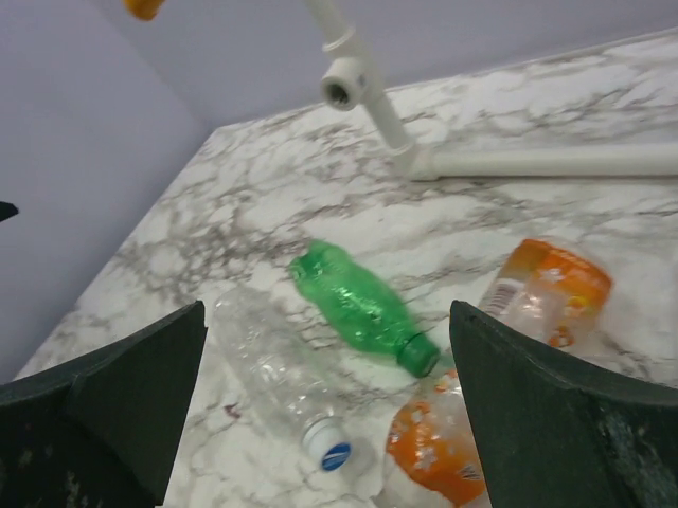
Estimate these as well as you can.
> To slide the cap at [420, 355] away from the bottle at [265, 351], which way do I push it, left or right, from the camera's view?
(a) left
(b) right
b
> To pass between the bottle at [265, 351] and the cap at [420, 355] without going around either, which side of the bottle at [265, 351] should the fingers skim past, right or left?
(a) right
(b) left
a
